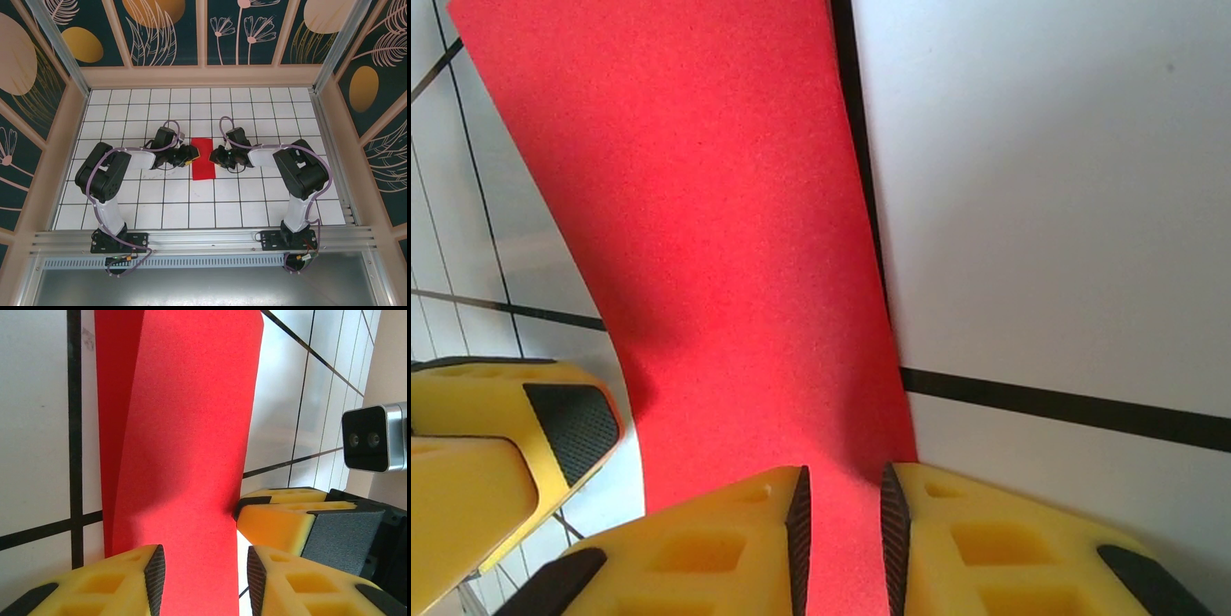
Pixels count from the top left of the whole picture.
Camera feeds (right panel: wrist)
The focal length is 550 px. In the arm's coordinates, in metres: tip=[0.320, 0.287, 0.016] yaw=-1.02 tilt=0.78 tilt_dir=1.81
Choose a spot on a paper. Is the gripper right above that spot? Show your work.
Paper: pixel (713, 201)
Spot straight below the gripper: (868, 479)
Gap right in the image ~ -0.037 m
Gap up in the image ~ 0.046 m
Image right, in the arm's axes = (cos(yaw), sin(yaw)) = (cos(-1.02), sin(-1.02)) = (0.523, -0.852)
Image up, in the arm's axes = (-sin(yaw), cos(yaw)) = (0.852, 0.523)
Move = gap right * image right + gap up * image up = -0.037 * (0.523, -0.852) + 0.046 * (0.852, 0.523) = (0.020, 0.056) m
New position = tip + move = (0.320, 0.287) + (0.020, 0.056) = (0.340, 0.343) m
Distance to move = sqrt(0.020**2 + 0.056**2) = 0.059 m
Lined up (within 0.02 m)? 0.059 >= 0.02, so no
